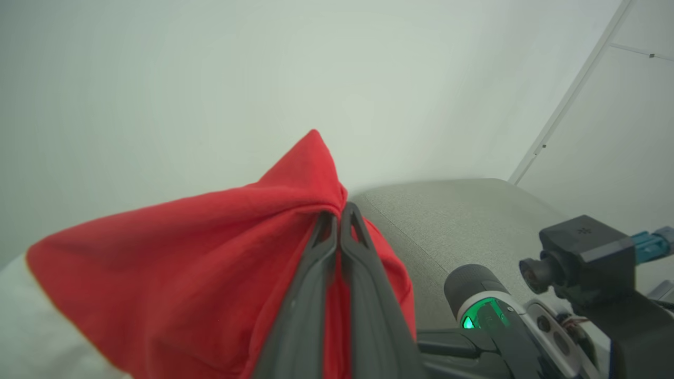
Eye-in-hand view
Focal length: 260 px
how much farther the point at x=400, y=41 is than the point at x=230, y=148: 81 mm
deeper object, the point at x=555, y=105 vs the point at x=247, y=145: The point at x=555, y=105
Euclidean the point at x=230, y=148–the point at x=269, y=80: 150 mm
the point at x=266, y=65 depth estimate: 440 mm
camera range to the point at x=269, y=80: 459 mm
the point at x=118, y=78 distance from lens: 333 mm
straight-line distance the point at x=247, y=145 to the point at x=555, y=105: 1766 mm
